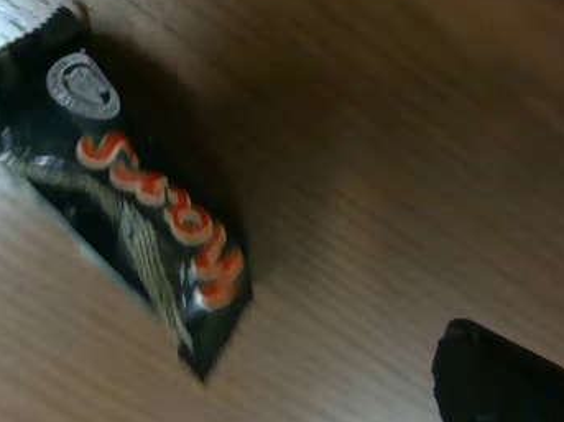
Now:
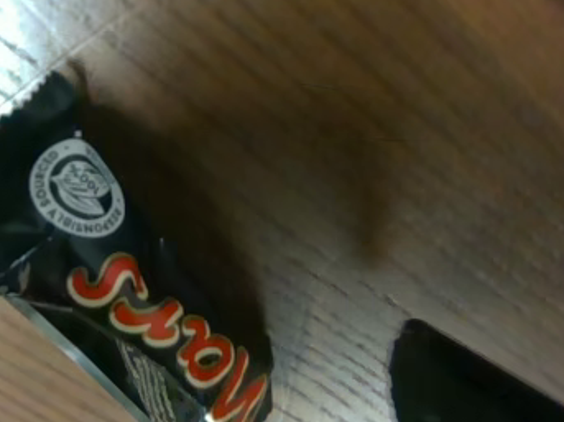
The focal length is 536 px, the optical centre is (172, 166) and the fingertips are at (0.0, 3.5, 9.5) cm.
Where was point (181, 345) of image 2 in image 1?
[167, 206]
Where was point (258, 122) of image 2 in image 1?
[224, 42]
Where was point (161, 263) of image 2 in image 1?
[150, 151]
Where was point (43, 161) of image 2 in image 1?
[57, 66]
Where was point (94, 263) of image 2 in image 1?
[97, 136]
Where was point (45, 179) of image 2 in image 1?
[58, 76]
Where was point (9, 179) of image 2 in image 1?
[29, 82]
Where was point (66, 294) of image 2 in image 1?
[76, 156]
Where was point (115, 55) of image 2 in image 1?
out of view
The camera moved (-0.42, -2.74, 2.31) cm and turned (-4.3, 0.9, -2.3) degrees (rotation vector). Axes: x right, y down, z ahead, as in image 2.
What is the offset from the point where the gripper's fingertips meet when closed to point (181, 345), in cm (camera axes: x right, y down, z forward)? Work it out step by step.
In image 1: (167, 206)
Lens distortion: small
Corrected for the turn = (167, 206) rotated by (4.3, -0.9, 2.3) degrees = (158, 165)
Parallax in y = 165 - 345 = -180 px
Pixels from centre = 165 - 166 = -1 px
Depth = (focal length * move down - pixels from centre * move ahead) / parallax = (536 * (-2.74) - (-1) * 2.31) / (-180) = (-1468.64 - (-2.31)) / (-180) = -1466.33 / (-180) = 8.1 cm
Right of the camera = (x - centre x) * depth / focal length = (181 - 172) * 8.1 / 536 = 0.1 cm
Down from the camera = (y - centre y) * depth / focal length = (345 - 166) * 8.1 / 536 = 2.7 cm
From the fingertips = (right, down, depth) - fingertips = (0.1, 2.7, 8.1) - (0.0, 3.5, 9.5) = (0.1, -0.8, -1.4) cm
Would the fingertips close on that exact spot? maybe
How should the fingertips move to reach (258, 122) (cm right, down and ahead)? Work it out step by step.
In image 1: (224, 42)
Lens distortion: small
Corrected for the turn = (224, 42) rotated by (4.3, -0.9, 2.3) degrees = (222, 1)
Parallax in y = 1 - 122 = -121 px
Pixels from centre = 1 - 166 = -165 px
Depth = (focal length * move down - pixels from centre * move ahead) / parallax = (536 * (-2.74) - (-165) * 2.31) / (-121) = (-1468.64 - (-381.15)) / (-121) = -1087.49 / (-121) = 9.0 cm
Right of the camera = (x - centre x) * depth / focal length = (258 - 172) * 9.0 / 536 = 1.4 cm
Down from the camera = (y - centre y) * depth / focal length = (122 - 166) * 9.0 / 536 = -0.7 cm
From the fingertips = (right, down, depth) - fingertips = (1.4, -0.7, 9.0) - (0.0, 3.5, 9.5) = (1.4, -4.2, -0.5) cm
Would the fingertips close on that exact spot? no
